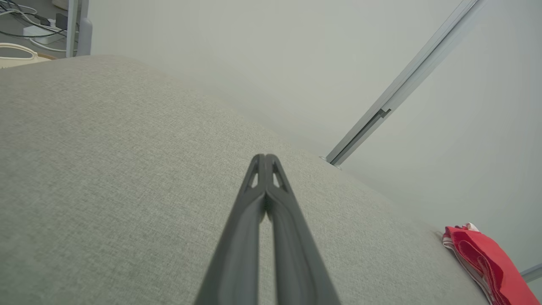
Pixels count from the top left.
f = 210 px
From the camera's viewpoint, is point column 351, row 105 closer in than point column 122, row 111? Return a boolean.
False

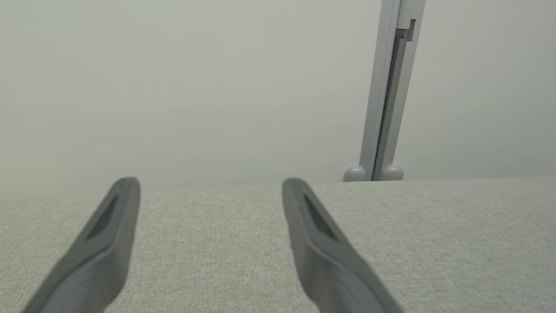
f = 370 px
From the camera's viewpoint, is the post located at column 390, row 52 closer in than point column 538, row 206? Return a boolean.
False

